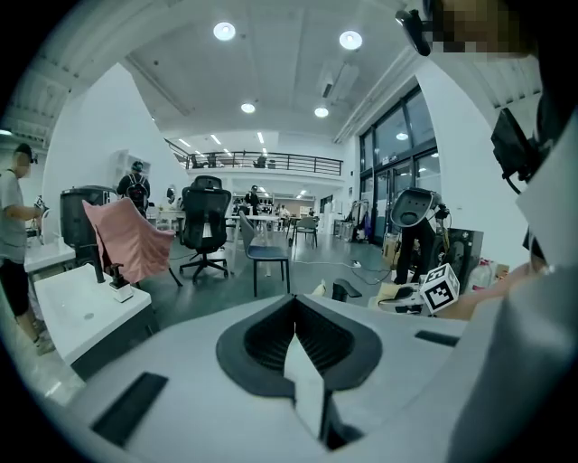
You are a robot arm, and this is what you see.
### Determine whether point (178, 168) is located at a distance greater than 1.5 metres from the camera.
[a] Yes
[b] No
[a] Yes

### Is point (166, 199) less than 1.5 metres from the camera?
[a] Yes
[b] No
[b] No

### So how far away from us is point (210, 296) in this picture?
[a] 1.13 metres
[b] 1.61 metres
[a] 1.13 metres

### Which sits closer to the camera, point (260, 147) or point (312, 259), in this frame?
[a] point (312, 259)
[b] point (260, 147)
[a] point (312, 259)

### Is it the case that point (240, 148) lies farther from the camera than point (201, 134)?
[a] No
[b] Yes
[b] Yes

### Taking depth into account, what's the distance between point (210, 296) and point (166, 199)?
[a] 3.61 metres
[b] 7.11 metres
[a] 3.61 metres

